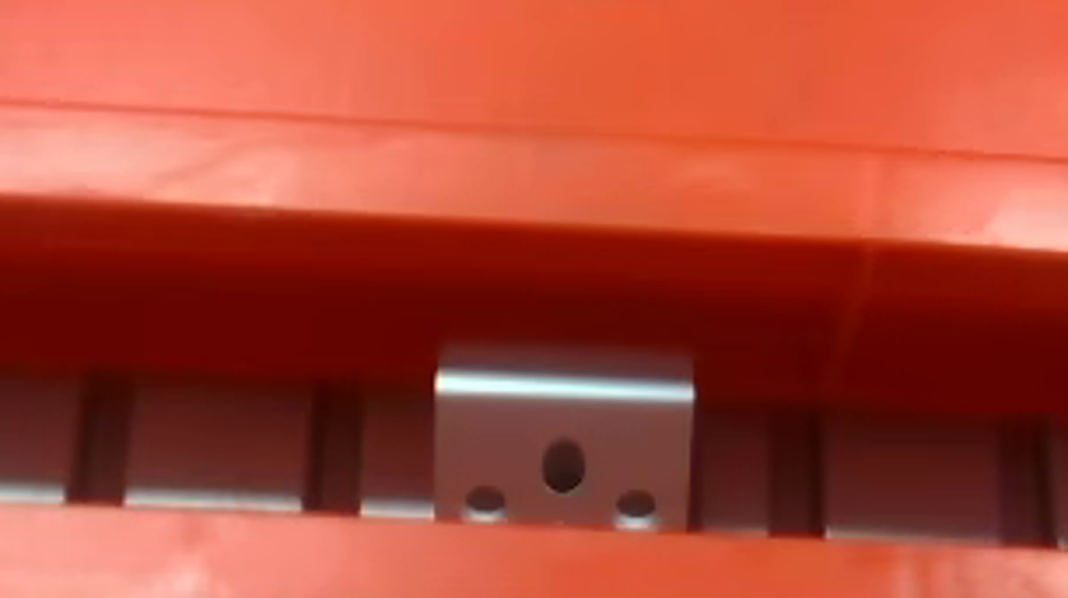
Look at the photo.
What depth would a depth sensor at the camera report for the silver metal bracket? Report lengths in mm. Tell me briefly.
The silver metal bracket has a depth from the camera of 333 millimetres.
